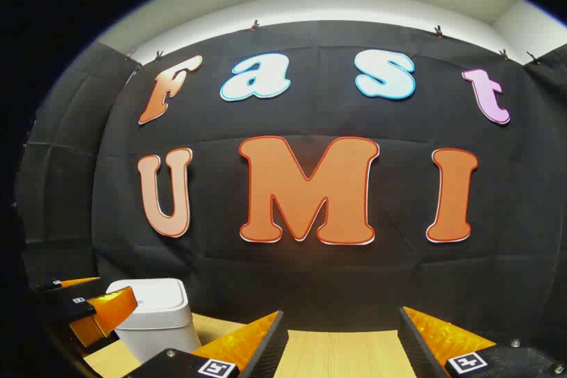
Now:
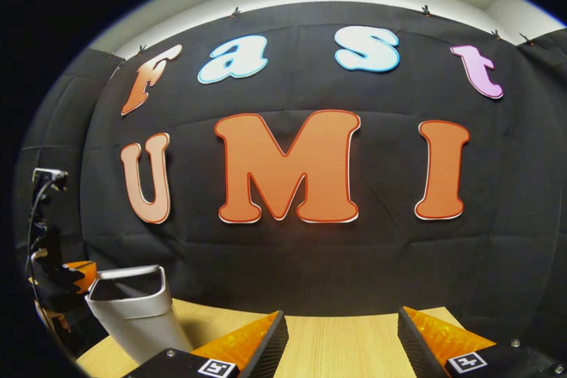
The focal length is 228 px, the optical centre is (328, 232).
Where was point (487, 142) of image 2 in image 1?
[494, 168]
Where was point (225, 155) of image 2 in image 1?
[249, 176]
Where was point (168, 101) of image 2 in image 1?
[189, 115]
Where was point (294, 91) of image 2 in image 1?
[316, 116]
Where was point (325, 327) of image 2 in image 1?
[337, 343]
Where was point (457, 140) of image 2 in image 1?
[467, 167]
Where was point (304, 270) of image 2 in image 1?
[320, 288]
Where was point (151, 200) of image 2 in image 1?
[169, 213]
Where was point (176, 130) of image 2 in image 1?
[199, 146]
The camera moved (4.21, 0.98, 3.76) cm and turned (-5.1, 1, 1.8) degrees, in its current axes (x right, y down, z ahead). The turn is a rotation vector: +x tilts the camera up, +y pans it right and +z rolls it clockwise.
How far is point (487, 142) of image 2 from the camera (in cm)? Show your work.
Same point in image 1: (494, 168)
Lens distortion: too large to triangulate
Depth by eye ≈ 63.4 cm
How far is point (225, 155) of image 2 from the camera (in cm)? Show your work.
Same point in image 1: (249, 176)
Lens distortion: too large to triangulate
Depth by eye ≈ 60.7 cm
